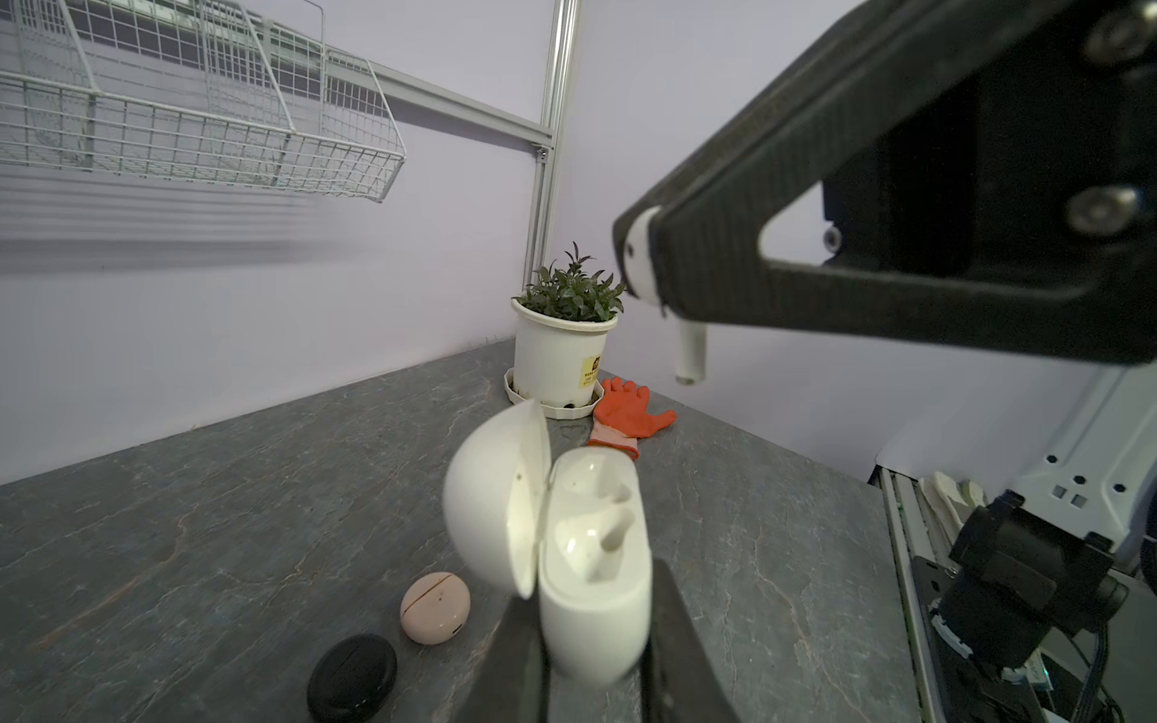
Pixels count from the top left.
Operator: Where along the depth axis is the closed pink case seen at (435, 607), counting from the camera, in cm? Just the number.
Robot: 29.8
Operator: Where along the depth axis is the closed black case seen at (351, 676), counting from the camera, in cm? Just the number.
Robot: 25.3
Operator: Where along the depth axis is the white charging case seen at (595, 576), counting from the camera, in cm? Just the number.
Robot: 7.2
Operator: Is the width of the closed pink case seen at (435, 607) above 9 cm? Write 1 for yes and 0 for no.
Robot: 0
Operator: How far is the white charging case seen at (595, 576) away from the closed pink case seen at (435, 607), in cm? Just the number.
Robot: 28.7
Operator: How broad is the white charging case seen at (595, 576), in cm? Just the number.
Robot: 3.3
